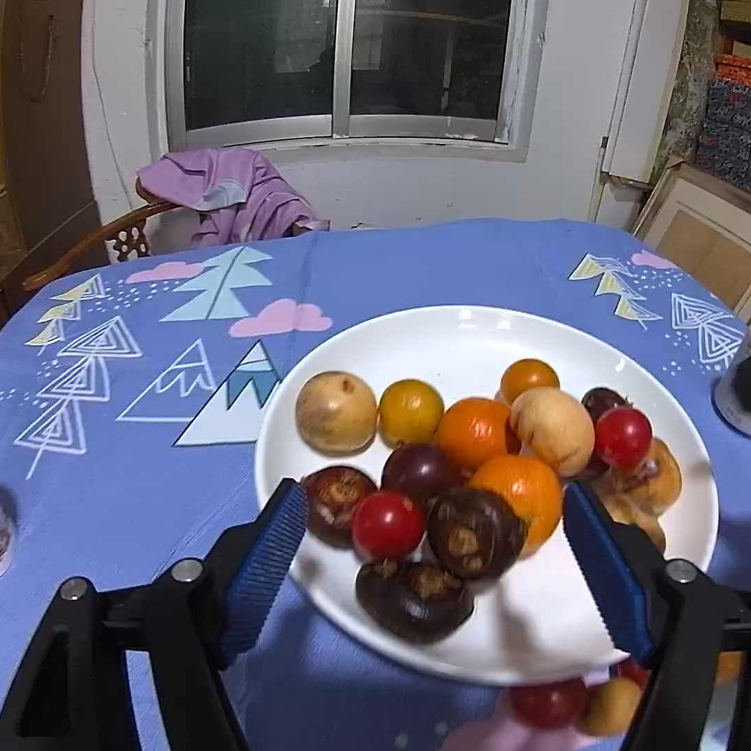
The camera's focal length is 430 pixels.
Q1. To grasp the small red tomato at x=388, y=526, what opening width is needed?
A1. 1.2 inches.

Q2. What is the direct line distance between the purple cloth at x=241, y=197 and the white plate at x=534, y=625?
A2. 37.7 inches.

